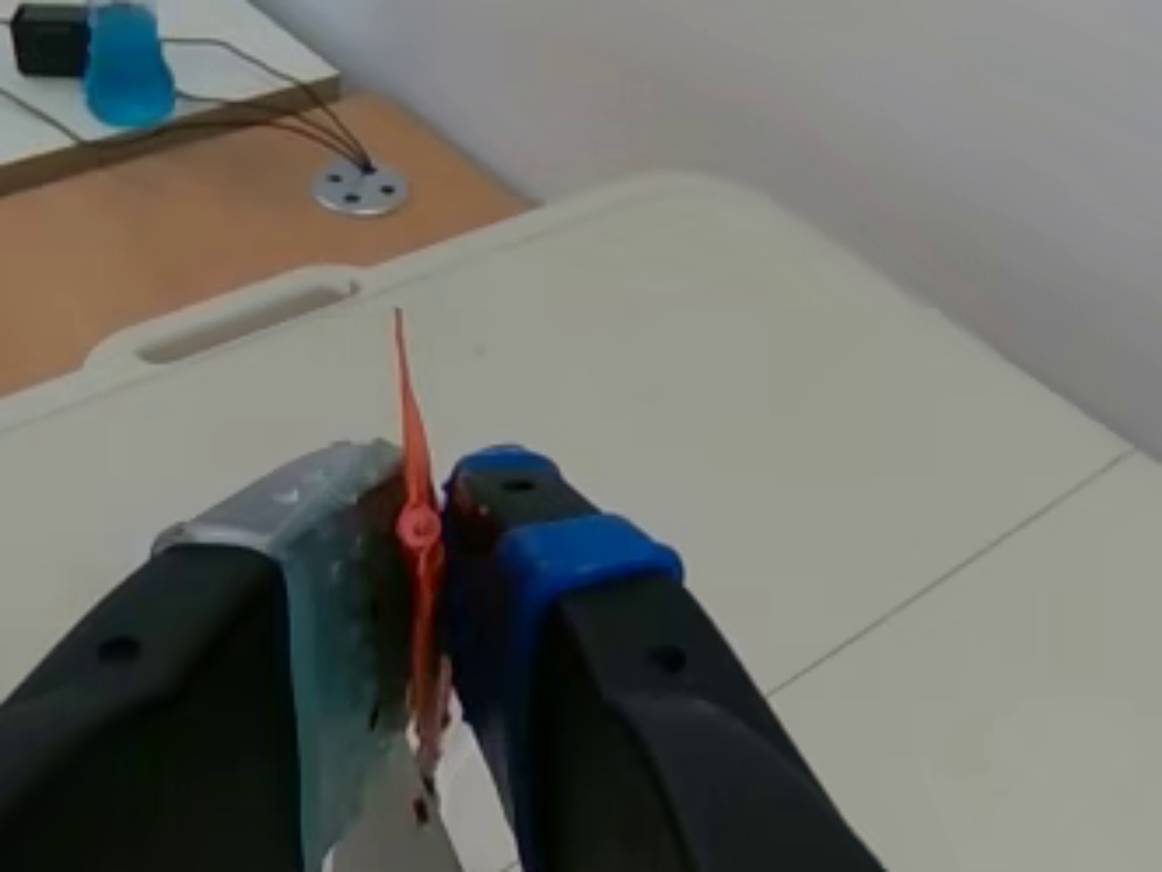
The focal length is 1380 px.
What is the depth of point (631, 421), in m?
0.559
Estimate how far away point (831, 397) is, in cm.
58.4
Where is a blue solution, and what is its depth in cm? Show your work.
Position in the image: (131, 82)
Endpoints: (129, 5), (129, 127)
Span in pixels = 127 - 5 = 122 px
Physical span ~ 9.3 cm
Distance = focal length * physical span / span in pixels = 1380 * 9.3 / 122 = 105.2 cm
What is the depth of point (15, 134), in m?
1.047
